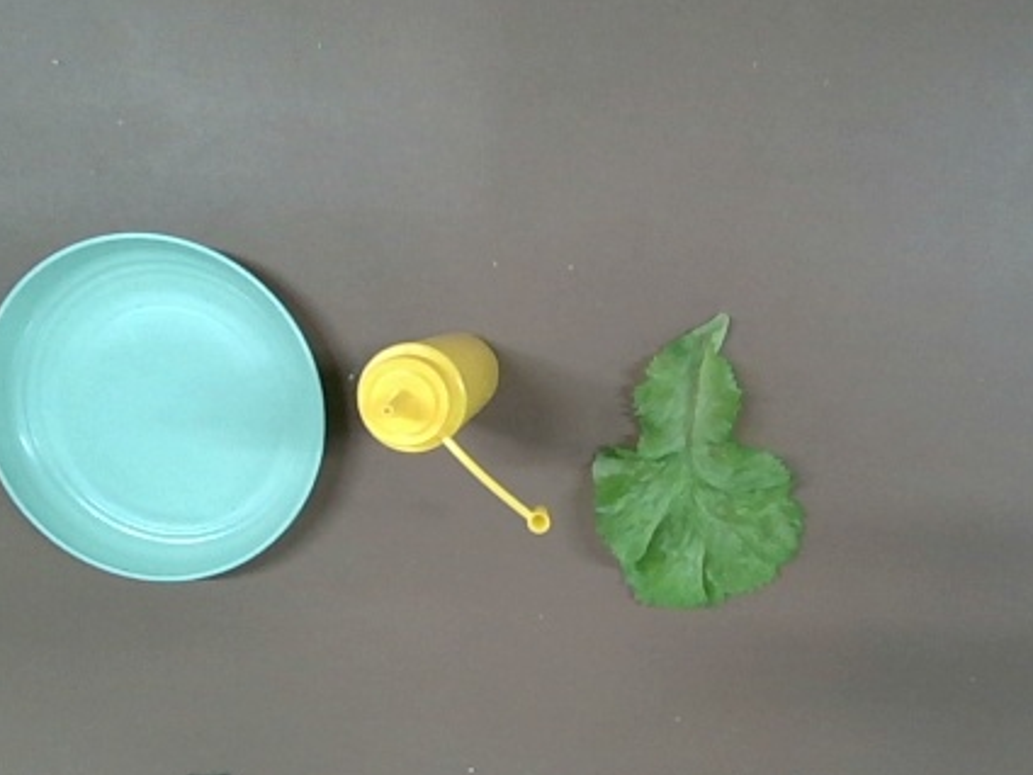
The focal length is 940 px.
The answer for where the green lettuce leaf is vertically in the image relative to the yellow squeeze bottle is down.
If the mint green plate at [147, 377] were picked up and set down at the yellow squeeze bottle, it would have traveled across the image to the right.
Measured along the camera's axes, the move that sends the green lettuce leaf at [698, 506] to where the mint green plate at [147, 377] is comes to 0.320 metres to the left, 0.075 metres up and 0.002 metres back.
